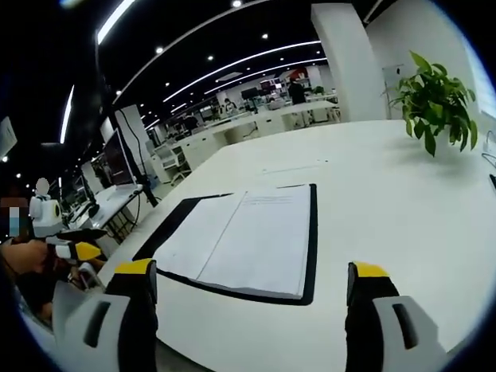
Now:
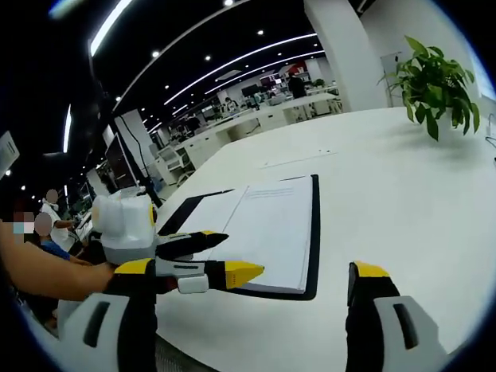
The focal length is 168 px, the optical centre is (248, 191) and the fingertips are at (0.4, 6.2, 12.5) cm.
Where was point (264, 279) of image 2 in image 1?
[262, 284]
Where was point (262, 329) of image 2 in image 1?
[259, 332]
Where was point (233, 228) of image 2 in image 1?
[231, 232]
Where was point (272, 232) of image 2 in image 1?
[270, 238]
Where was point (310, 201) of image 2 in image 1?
[308, 209]
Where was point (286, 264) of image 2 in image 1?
[283, 271]
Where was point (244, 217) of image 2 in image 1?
[243, 222]
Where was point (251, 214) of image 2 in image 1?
[250, 220]
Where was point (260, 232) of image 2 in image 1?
[258, 238]
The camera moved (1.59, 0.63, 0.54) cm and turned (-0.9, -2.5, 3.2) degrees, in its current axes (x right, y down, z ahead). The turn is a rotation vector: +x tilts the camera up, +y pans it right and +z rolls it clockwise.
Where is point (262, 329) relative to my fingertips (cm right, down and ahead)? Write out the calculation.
Same point in image 1: (259, 332)
Lens distortion: too large to triangulate
Depth by eye ~ 16.3 cm
Right of the camera ~ 1.7 cm
Down from the camera ~ 17.8 cm
Offset = (right, down, depth) - fingertips = (1.7, 17.8, 16.3) - (0.4, 6.2, 12.5) = (1.3, 11.6, 3.8) cm
Would closing now pinch that exact spot? no
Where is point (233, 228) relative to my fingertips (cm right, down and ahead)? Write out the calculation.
Same point in image 1: (231, 232)
Lens distortion: small
Corrected for the turn = (231, 232) rotated by (0.9, 2.5, -3.2) degrees = (241, 230)
Parallax in x = 241 - 233 = 8 px, too small to triangulate
Depth by eye ~ 35.5 cm
Right of the camera = (x - centre x) * depth / focal length = (233 - 248) * 35.5 / 168 = -3.2 cm
Down from the camera = (y - centre y) * depth / focal length = (228 - 191) * 35.5 / 168 = 7.8 cm
Offset = (right, down, depth) - fingertips = (-3.2, 7.8, 35.5) - (0.4, 6.2, 12.5) = (-3.6, 1.6, 23.0) cm
Would closing now pinch that exact spot? no
